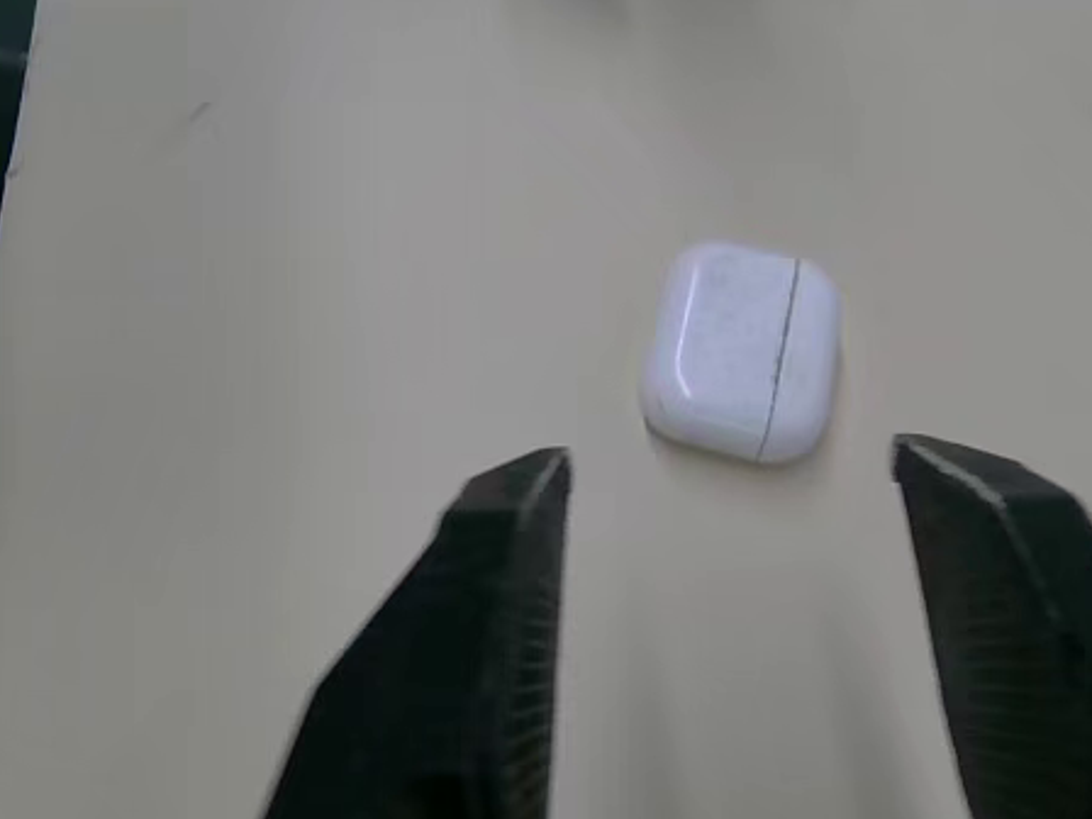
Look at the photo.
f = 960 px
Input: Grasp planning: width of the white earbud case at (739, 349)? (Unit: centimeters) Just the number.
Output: 4.1
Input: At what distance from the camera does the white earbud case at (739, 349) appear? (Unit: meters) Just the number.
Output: 0.208
